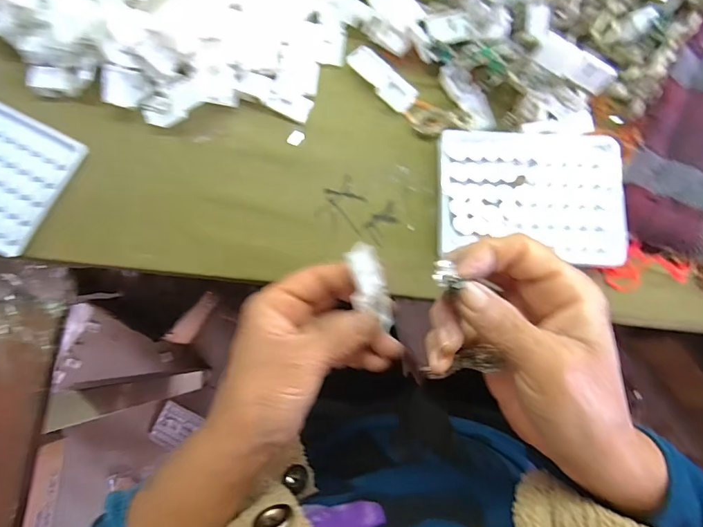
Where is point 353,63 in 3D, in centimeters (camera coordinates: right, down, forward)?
(0.1, -15.2, 34.6)

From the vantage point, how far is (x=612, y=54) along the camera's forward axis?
0.348m

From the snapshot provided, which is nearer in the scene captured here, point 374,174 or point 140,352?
point 374,174

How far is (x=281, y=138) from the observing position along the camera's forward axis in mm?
342

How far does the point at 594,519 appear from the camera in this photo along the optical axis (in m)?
0.225

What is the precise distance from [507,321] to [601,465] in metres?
0.083

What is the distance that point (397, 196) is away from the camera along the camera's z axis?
1.115 ft

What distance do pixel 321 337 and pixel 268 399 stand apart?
0.046 meters

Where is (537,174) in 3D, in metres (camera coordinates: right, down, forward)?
(0.137, -0.065, 0.334)

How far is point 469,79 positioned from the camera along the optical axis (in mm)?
353

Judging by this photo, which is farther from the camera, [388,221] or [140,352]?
[140,352]

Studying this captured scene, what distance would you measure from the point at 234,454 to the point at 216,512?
0.040 m

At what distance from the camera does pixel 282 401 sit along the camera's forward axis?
252 mm

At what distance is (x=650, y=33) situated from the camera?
0.332 meters

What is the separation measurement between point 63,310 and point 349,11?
32.9cm

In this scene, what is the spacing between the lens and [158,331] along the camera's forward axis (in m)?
0.881

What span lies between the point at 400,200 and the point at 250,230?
0.114 metres

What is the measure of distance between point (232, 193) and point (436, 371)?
200 mm

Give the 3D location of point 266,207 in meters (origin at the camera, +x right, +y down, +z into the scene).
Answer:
(-0.064, -0.042, 0.335)

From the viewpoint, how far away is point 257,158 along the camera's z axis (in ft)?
1.114

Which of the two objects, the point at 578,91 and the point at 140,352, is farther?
the point at 140,352
